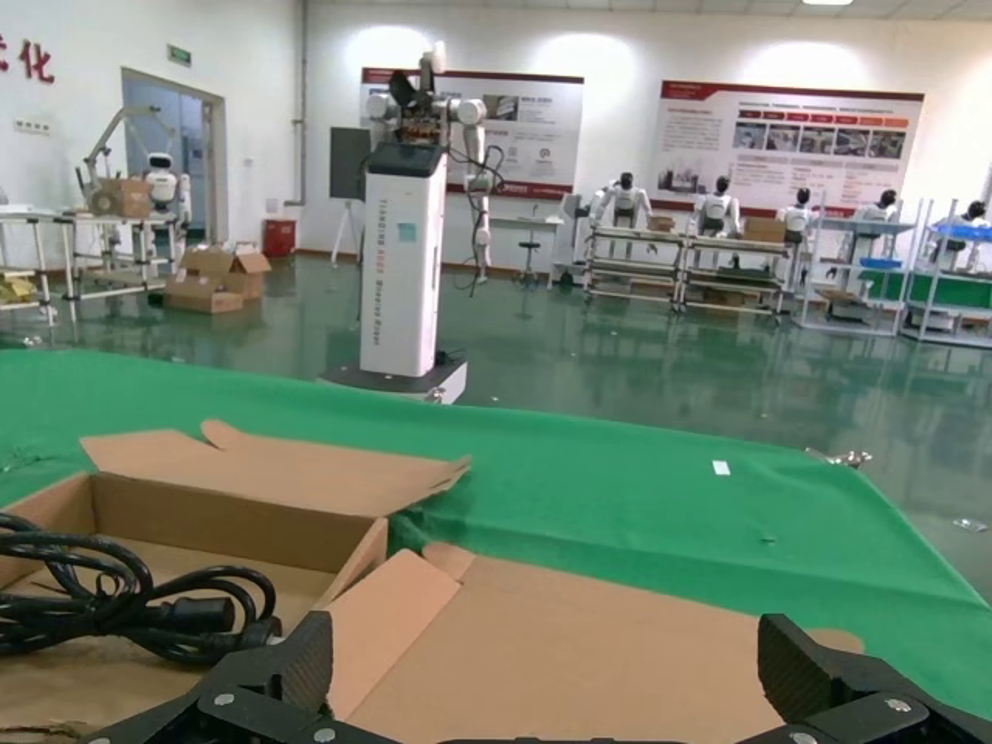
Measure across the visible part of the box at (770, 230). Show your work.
True span ≈ 36.6 cm
Edges: (744, 227), (785, 232)
Span in pixels = √((785 - 744)² + (232 - 227)²) = 41 px
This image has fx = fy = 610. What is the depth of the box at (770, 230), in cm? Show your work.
Distance = focal length · true span / span in pixels = 610 · 36.6 / 41 = 544.5 cm
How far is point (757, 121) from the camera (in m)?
5.80
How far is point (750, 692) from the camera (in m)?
0.36
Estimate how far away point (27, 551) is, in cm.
36.2
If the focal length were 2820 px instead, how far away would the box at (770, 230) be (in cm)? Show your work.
Distance = focal length · true span / span in pixels = 2820 · 36.6 / 41 = 2517.4 cm
